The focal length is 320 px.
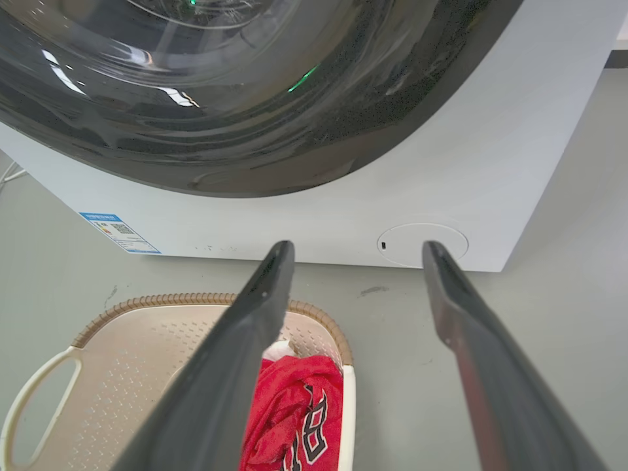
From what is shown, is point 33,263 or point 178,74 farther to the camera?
point 33,263

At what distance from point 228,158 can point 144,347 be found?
0.914 feet

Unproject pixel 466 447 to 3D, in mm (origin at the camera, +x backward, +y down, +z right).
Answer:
(-337, 236, 167)

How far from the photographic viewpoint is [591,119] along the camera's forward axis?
1.852 ft

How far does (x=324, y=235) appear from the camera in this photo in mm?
428

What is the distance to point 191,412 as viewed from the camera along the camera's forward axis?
68mm

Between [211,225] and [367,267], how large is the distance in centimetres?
23.8

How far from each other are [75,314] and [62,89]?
439mm

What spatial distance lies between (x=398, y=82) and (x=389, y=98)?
0.012 m

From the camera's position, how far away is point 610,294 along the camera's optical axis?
0.385m

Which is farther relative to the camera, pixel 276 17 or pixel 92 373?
pixel 92 373

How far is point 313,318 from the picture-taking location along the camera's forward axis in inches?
13.22

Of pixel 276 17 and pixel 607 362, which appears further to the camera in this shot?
pixel 607 362

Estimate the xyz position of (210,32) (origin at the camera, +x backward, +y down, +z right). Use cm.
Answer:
(-27.4, -16.9, -8.5)

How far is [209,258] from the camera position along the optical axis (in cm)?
59.4

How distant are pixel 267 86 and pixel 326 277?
0.325 meters

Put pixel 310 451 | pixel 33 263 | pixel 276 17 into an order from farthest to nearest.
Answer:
pixel 33 263 → pixel 310 451 → pixel 276 17

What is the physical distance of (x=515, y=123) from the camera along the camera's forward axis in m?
0.237

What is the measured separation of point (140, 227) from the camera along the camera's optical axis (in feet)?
1.682

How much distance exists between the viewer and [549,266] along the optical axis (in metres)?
0.429

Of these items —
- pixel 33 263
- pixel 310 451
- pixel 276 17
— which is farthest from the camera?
pixel 33 263

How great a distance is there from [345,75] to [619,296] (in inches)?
18.25

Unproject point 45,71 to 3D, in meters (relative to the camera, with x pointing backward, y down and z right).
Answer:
(-0.293, -0.141, -0.231)
